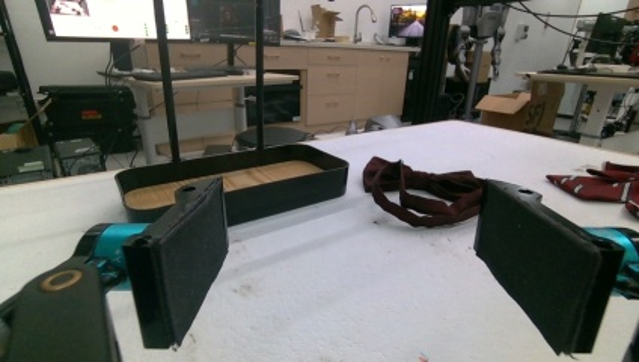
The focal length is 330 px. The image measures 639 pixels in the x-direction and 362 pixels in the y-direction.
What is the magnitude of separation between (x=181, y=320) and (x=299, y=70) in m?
3.02

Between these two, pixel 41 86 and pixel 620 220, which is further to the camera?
pixel 41 86

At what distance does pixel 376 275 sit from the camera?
213 millimetres

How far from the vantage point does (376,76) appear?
3413 millimetres

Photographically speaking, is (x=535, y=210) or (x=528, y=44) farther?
(x=528, y=44)

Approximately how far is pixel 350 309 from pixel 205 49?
8.519 feet

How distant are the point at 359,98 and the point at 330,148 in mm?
3042

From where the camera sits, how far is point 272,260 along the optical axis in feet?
0.74

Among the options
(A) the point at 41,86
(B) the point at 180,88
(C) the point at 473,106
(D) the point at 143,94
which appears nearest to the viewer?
(B) the point at 180,88

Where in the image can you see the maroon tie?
(425, 189)

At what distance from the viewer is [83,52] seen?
8.103ft

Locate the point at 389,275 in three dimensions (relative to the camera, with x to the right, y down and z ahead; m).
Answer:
(0.046, 0.062, 0.214)

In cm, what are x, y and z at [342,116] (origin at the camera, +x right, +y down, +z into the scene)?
(23.5, -65.6, 336.0)

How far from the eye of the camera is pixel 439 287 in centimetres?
20.4

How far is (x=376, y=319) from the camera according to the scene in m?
0.18

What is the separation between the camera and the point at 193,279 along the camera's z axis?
8.1 cm

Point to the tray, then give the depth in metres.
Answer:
[249, 196], 0.263 metres

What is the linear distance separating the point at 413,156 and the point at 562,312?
1.343ft

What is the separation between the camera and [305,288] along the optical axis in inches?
7.85
